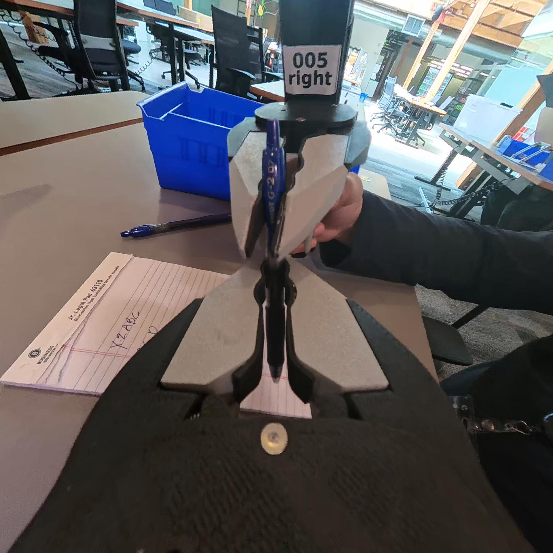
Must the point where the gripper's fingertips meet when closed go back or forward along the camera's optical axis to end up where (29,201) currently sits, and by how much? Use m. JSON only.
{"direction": "forward", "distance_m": 0.110}

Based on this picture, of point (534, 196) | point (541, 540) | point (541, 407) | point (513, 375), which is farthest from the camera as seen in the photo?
point (534, 196)

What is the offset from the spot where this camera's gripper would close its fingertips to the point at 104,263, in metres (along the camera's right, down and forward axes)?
(-0.166, 0.002, 0.072)

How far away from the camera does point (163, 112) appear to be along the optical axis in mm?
336

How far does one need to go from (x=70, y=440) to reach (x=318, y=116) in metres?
0.254

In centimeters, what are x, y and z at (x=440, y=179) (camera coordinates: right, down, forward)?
(250.3, -149.0, 354.7)

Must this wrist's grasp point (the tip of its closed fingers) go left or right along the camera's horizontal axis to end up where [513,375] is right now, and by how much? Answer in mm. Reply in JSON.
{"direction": "right", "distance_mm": 278}

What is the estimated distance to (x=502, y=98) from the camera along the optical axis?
3673 millimetres

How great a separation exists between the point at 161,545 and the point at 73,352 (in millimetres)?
181

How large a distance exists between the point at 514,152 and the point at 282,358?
9.414 ft

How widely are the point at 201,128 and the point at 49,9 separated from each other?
8.926 ft

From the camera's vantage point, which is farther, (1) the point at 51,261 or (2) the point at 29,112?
(2) the point at 29,112

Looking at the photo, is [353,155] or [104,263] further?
[104,263]

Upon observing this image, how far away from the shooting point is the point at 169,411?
0.058 meters

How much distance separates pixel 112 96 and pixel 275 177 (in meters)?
0.750

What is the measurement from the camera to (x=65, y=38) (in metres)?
1.864

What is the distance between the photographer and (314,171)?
0.115 meters

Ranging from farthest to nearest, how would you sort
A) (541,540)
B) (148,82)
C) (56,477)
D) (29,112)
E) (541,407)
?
(148,82) > (29,112) > (541,407) > (541,540) > (56,477)

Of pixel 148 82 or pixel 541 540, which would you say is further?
pixel 148 82

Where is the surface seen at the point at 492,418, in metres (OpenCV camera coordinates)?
(0.231, 0.153, 0.249)

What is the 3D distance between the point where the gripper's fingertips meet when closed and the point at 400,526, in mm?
129

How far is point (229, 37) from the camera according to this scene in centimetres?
187.1

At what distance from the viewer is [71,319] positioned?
181 mm

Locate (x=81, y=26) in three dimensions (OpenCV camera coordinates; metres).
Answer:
(-1.585, -2.031, 1.882)

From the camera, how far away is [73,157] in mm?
346

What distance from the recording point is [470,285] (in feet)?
1.036

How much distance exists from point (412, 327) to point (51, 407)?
317mm
